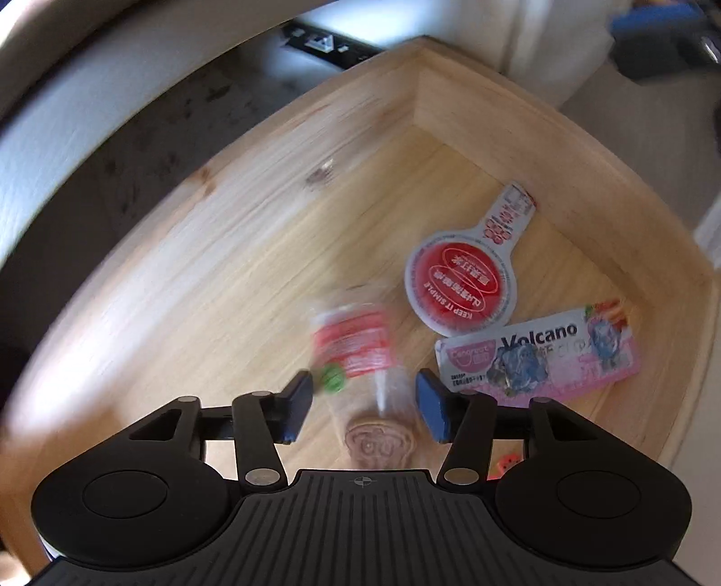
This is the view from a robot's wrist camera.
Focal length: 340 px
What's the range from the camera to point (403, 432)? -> About 12.6 centimeters.
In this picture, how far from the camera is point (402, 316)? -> About 16.4 centimeters.
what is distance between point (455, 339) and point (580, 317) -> About 7.1 centimeters.
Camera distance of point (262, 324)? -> About 16.3 centimeters.
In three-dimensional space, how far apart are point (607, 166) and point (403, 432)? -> About 16.6 centimeters.
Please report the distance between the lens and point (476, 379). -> About 14.1 centimeters.
